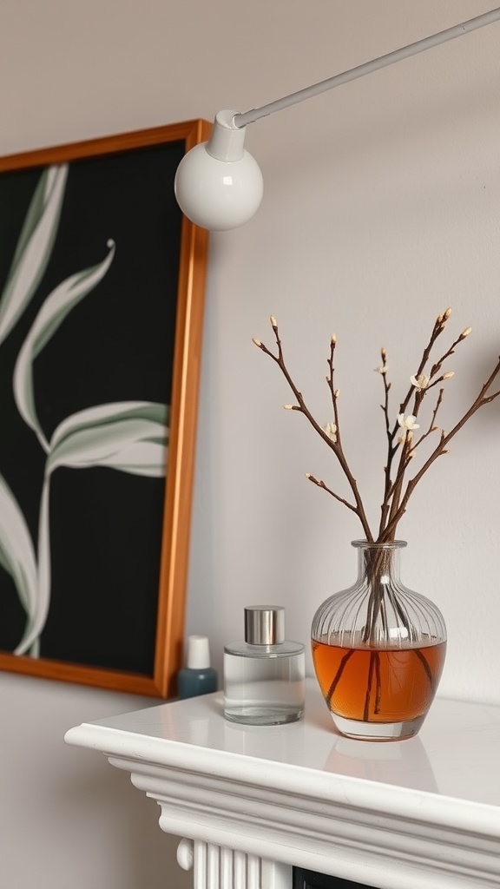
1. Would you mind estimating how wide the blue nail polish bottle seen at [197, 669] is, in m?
0.04 meters
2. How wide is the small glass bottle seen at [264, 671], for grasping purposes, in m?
0.07 meters
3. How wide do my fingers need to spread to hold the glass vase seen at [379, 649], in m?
0.11 meters
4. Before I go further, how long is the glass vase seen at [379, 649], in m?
0.16 meters
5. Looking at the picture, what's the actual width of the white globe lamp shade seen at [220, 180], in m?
0.08 meters
